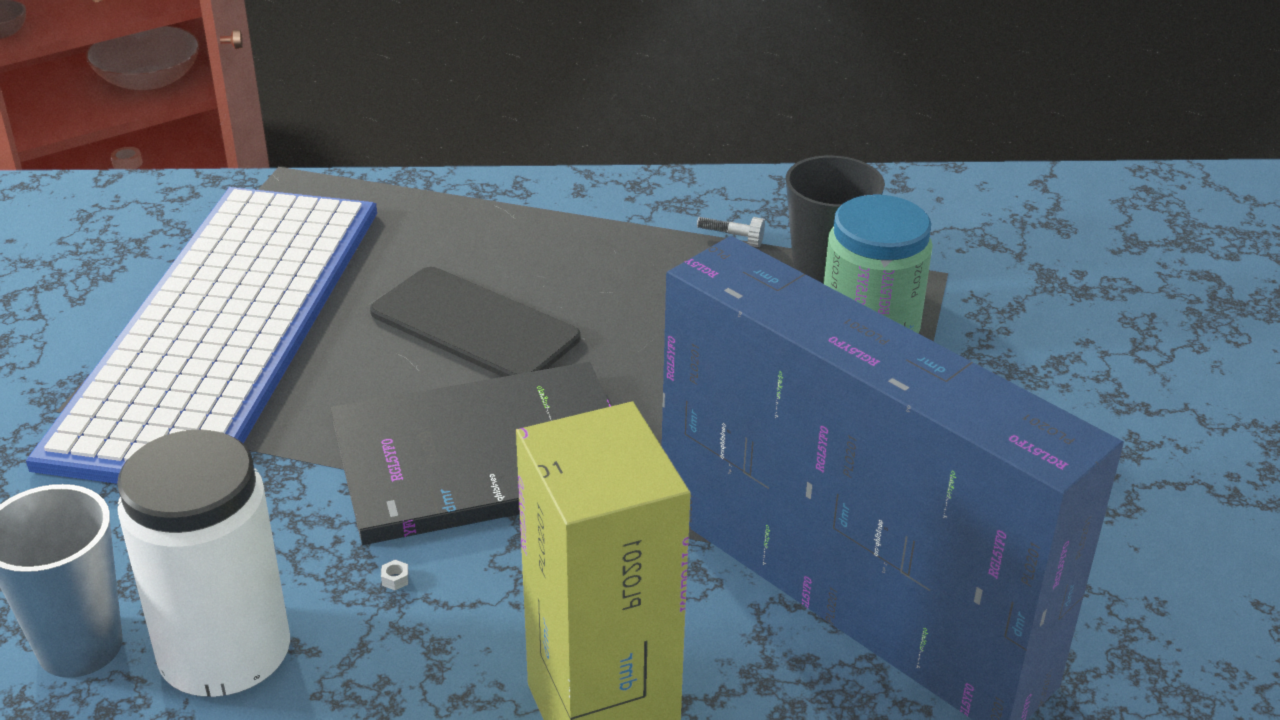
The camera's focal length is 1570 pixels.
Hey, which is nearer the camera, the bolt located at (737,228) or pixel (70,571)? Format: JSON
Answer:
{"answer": "pixel (70,571)"}
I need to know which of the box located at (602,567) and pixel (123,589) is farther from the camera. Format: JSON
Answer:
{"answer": "pixel (123,589)"}
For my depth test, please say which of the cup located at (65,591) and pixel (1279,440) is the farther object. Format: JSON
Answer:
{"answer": "pixel (1279,440)"}
